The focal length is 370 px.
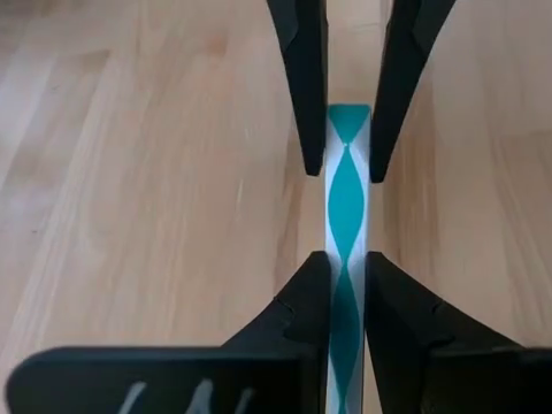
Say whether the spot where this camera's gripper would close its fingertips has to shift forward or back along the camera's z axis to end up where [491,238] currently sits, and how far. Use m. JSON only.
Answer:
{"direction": "forward", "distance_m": 0.032}

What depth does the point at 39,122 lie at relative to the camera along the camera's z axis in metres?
0.266

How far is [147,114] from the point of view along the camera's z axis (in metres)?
0.234

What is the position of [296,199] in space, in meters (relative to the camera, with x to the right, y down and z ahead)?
(0.010, -0.004, 0.176)

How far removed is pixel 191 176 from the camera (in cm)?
20.2

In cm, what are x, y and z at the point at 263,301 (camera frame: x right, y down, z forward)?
(-0.5, 4.1, 16.0)

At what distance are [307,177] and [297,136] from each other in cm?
2.5

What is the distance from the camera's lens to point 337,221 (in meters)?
0.101

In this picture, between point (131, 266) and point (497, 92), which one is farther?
point (131, 266)

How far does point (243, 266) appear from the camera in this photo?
170mm

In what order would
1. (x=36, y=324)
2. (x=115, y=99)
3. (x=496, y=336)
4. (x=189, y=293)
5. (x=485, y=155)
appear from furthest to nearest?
1. (x=115, y=99)
2. (x=36, y=324)
3. (x=189, y=293)
4. (x=485, y=155)
5. (x=496, y=336)

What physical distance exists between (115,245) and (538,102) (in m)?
0.215

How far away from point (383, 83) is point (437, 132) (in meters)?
0.079

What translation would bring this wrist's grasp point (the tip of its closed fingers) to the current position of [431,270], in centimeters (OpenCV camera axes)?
(4.1, 0.5, 3.4)

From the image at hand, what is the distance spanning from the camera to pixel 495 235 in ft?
0.458

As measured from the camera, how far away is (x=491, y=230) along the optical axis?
0.141 meters

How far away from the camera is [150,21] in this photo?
0.275m

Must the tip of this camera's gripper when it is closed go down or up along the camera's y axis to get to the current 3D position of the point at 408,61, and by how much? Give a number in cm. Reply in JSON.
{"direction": "up", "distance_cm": 5.9}

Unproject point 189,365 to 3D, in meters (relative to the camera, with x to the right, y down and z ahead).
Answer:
(-0.008, 0.015, 0.036)

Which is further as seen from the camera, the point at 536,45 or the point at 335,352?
the point at 536,45

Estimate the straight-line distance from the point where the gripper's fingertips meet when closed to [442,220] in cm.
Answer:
6.5

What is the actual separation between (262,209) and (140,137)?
9.7cm

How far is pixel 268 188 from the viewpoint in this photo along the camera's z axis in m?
0.183

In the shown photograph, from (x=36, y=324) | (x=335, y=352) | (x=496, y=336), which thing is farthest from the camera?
(x=36, y=324)

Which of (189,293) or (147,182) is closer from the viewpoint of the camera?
(189,293)

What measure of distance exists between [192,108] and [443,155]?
5.60 inches

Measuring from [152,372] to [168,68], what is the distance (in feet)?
0.790
